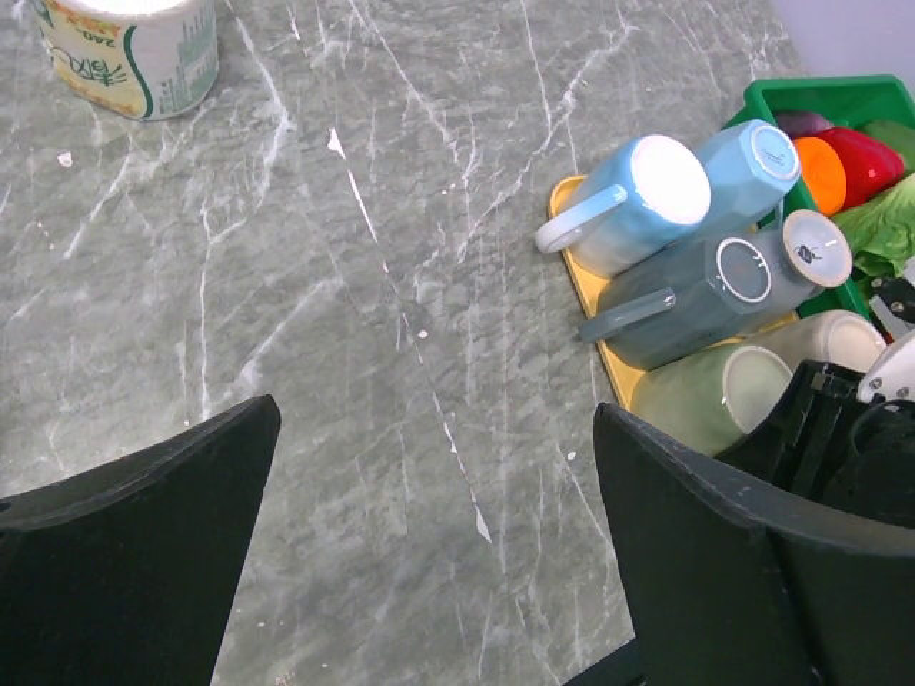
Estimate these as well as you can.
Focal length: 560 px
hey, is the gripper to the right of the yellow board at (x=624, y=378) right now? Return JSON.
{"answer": false}
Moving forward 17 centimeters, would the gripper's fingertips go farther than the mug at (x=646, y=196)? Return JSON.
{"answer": false}
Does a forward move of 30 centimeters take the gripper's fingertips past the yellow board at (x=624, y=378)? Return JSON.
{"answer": true}
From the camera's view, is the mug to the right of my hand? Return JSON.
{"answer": true}
